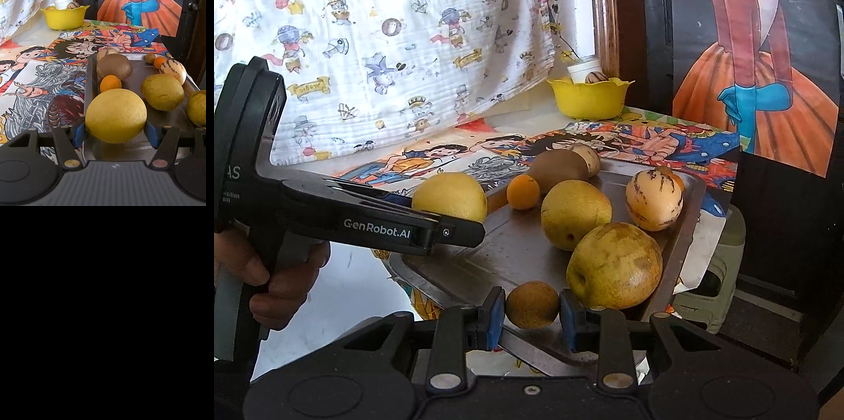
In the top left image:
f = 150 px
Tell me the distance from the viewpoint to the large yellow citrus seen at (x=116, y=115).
Looks like 120 mm.
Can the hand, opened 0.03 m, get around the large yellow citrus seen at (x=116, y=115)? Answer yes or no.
no
